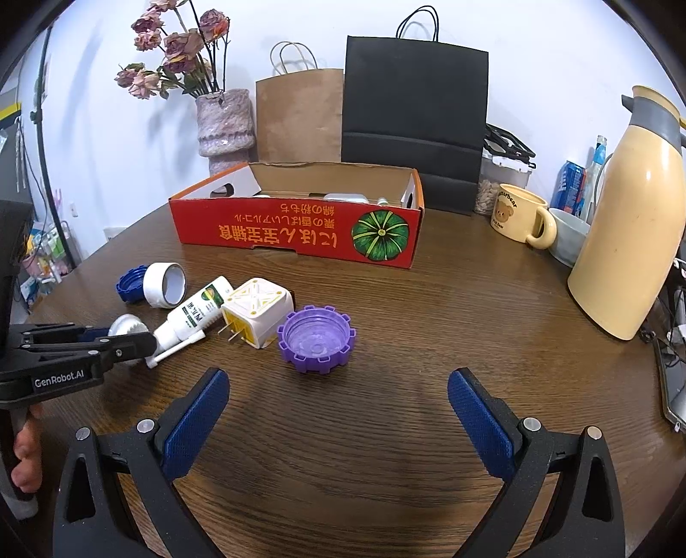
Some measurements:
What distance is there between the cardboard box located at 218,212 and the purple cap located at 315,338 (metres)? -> 0.210 metres
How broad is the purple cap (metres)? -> 0.051 metres
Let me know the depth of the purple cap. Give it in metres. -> 0.178 metres
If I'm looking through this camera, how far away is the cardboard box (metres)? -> 0.283 metres
